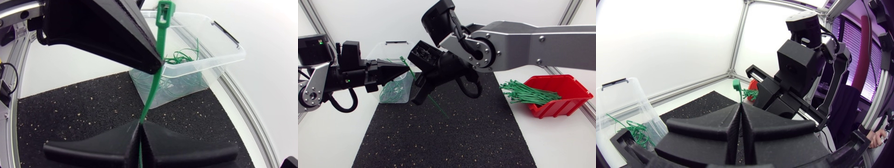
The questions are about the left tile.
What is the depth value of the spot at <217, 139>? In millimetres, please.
325 mm from the camera.
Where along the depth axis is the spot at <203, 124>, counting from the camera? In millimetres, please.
Estimated at 347 mm.
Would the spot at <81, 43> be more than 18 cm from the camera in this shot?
no
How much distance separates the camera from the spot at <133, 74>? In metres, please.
The camera is 0.370 m from the spot at <133, 74>.
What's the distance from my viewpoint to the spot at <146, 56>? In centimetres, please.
Roughly 7.1 cm from the viewpoint.
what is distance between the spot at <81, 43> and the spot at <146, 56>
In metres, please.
Just about 0.046 m.
